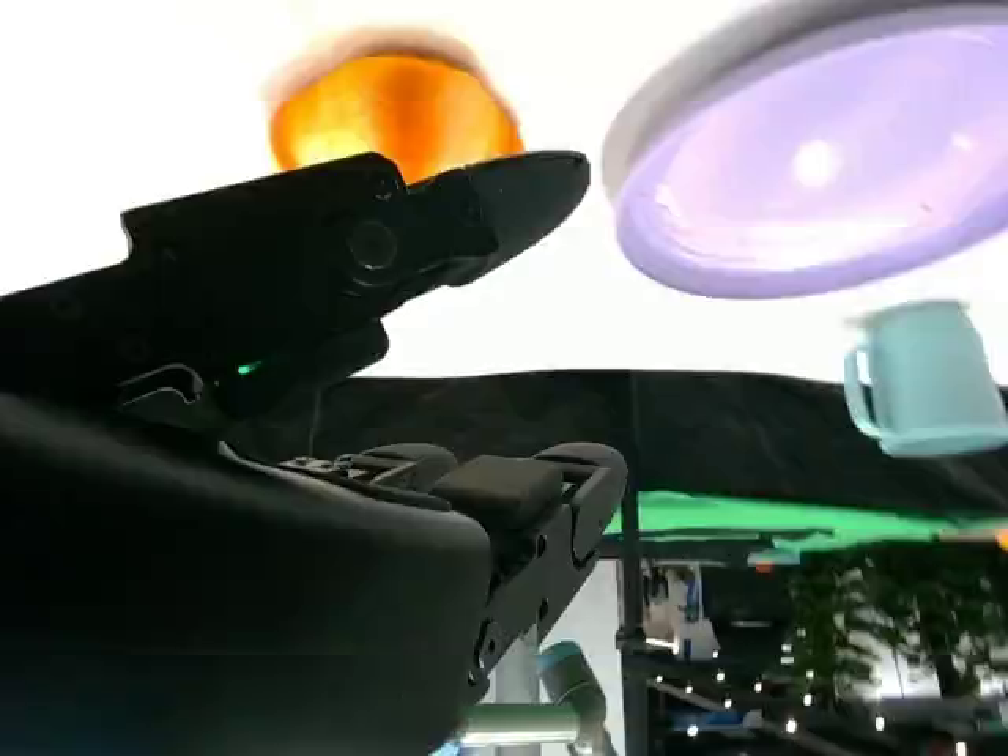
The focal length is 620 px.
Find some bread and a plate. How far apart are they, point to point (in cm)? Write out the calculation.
Bread: at (396, 111), depth ≈ 23.2 cm
Plate: at (819, 166), depth ≈ 28.8 cm
Difference in the image plane ≈ 18.9 cm
Depth difference = 28.8 − 23.2 = 5.6 cm
Distance = √(difference in the image plane² + depth difference²) = √(18.9² + 5.6²) = 19.7 cm
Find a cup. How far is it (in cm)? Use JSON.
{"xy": [930, 380], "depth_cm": 42.1}
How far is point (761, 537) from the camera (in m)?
1.203
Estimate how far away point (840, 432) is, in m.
0.920
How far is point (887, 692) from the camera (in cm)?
370.3
